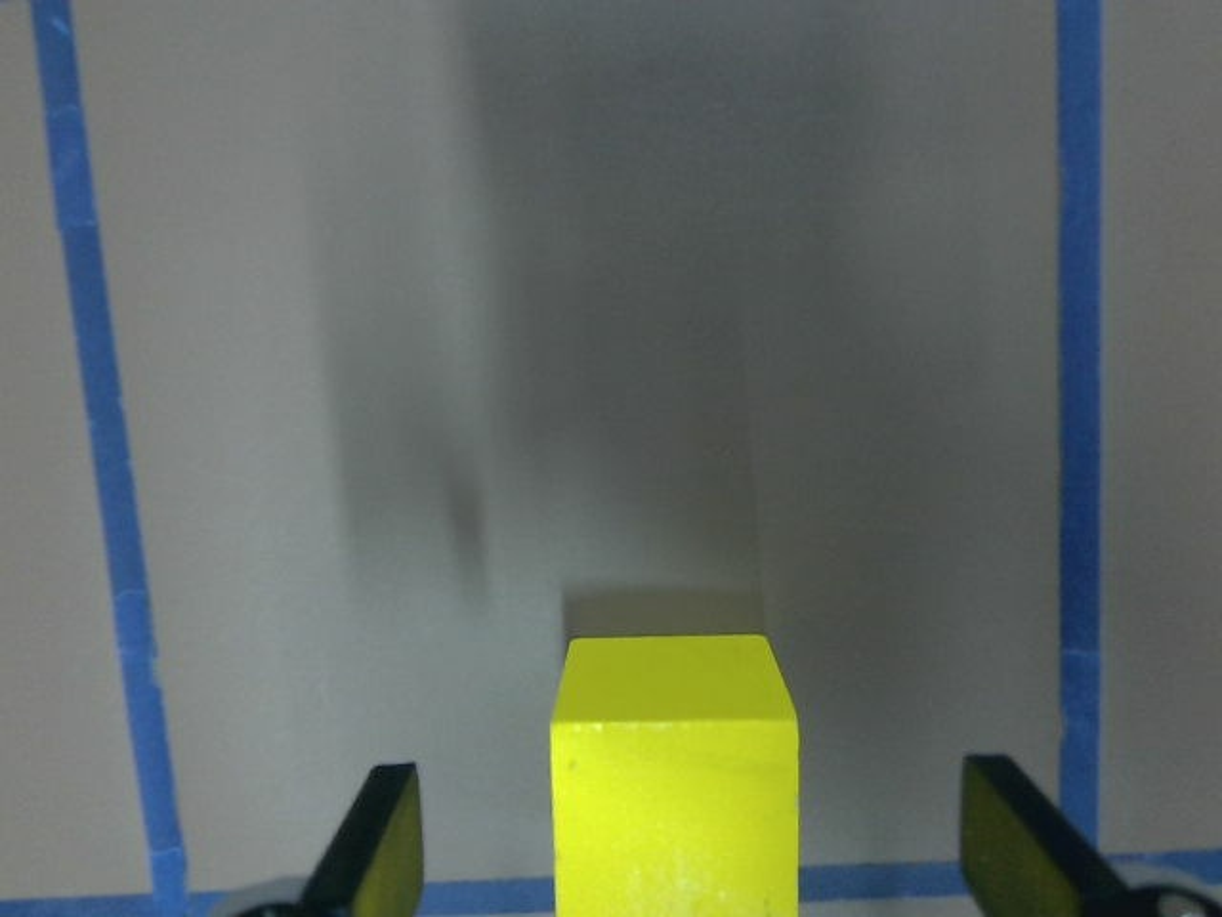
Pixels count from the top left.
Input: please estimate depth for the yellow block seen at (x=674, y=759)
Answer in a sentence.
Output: Its depth is about 18.6 centimeters.
